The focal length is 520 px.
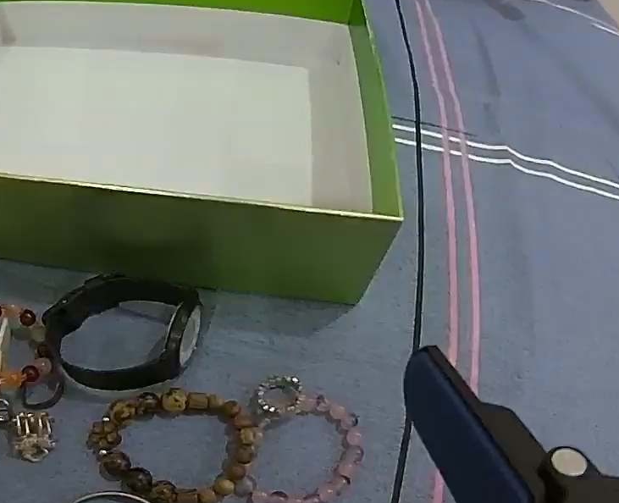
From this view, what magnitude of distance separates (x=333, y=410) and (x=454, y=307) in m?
0.093

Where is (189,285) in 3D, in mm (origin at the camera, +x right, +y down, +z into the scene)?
(-60, 17, 255)

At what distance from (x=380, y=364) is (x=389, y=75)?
23.2cm

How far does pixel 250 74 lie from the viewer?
1.174ft

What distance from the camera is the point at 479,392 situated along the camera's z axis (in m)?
0.256

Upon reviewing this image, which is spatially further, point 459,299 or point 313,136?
point 313,136

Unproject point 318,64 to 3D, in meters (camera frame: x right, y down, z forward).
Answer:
(0.011, -0.138, 0.373)

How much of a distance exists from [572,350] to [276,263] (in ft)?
0.617

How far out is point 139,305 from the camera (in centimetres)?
24.8

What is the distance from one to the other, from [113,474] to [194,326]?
7.9cm

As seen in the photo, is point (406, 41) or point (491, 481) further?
point (406, 41)

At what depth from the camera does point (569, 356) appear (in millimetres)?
277

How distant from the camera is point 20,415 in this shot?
0.198 meters

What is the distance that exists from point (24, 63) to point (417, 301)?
1.049 ft

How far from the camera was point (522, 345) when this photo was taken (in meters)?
0.276

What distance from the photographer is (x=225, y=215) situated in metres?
0.208

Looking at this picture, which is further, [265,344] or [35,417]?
[265,344]

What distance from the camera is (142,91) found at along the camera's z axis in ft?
1.081

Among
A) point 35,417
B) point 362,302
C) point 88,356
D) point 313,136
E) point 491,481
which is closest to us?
point 491,481

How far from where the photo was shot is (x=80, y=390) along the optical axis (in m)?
0.218

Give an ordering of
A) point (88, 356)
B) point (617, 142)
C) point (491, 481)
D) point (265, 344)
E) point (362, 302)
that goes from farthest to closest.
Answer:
point (617, 142) > point (362, 302) > point (265, 344) > point (88, 356) > point (491, 481)

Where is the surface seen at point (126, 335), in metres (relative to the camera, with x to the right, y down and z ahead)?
(-0.086, 0.042, 0.237)

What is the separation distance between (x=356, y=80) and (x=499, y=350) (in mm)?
185
